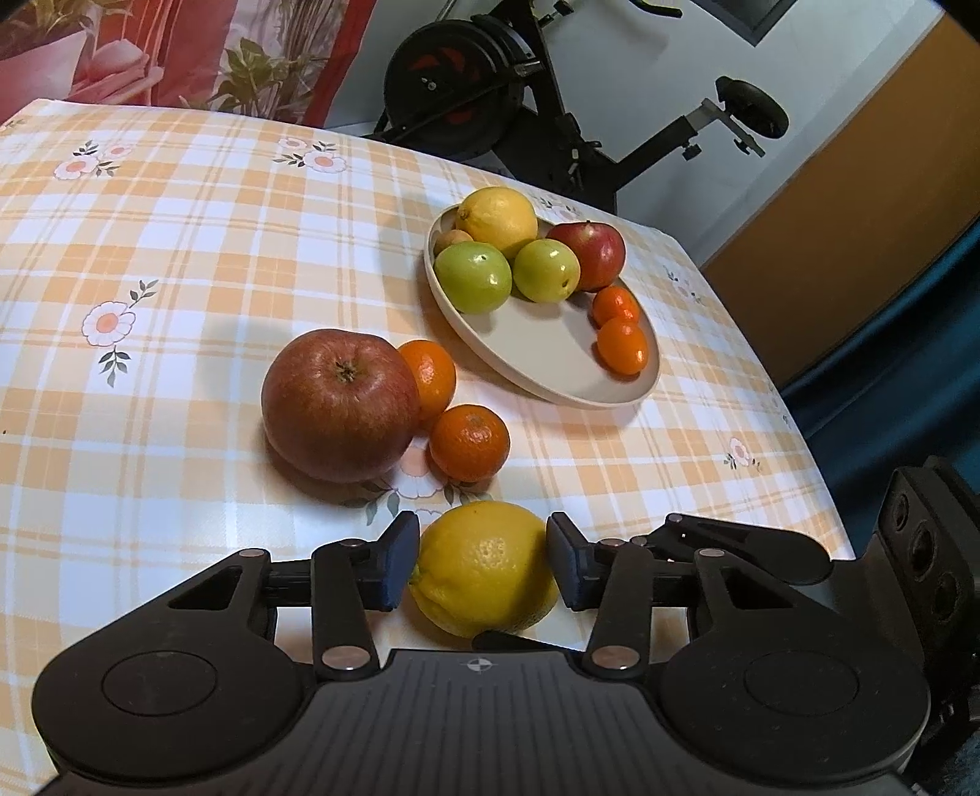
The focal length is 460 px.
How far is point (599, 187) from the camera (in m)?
1.096
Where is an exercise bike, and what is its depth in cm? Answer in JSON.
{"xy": [457, 78], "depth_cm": 104.9}
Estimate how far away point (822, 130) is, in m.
0.863
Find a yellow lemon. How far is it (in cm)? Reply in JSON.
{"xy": [481, 573], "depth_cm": 14.1}
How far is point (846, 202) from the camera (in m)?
0.580
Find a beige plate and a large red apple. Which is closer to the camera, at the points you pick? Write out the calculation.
Beige plate: at (542, 346), depth: about 30.5 cm
Large red apple: at (338, 394), depth: about 15.8 cm
Compare the depths: 15.8 < 30.5
Answer: large red apple
